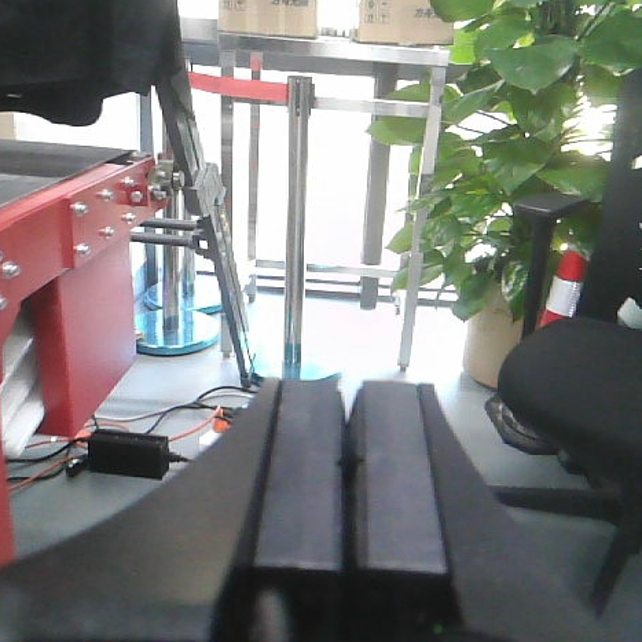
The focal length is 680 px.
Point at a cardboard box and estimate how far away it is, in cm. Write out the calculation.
Pixel: (259, 8)
Endpoints: (220, 9), (316, 9)
Span in the image = 316 - 220 = 96 px
Actual span ~ 24.6 cm
Distance from the camera = focal length * actual span / span in the image = 680 * 24.6 / 96 = 174.2 cm
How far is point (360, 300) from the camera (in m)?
2.570
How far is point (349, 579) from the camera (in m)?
0.072
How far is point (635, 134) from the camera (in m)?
1.348
